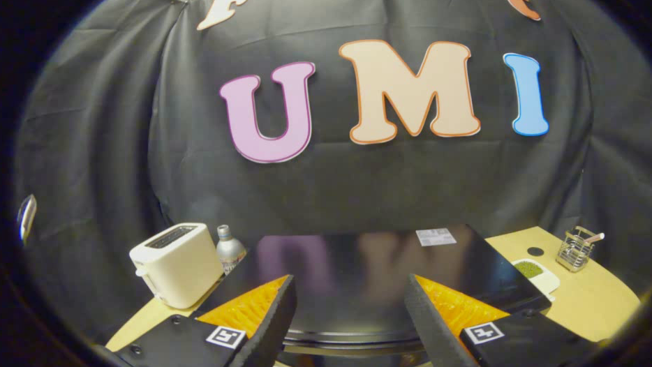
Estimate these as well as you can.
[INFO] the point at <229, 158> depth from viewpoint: 66.2 centimeters.
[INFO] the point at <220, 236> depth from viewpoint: 40.5 centimeters.
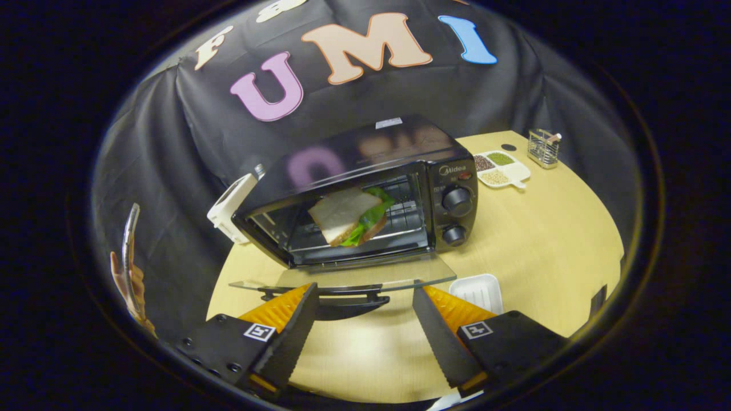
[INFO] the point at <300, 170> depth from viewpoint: 24.7 centimeters.
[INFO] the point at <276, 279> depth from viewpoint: 35.0 centimeters.
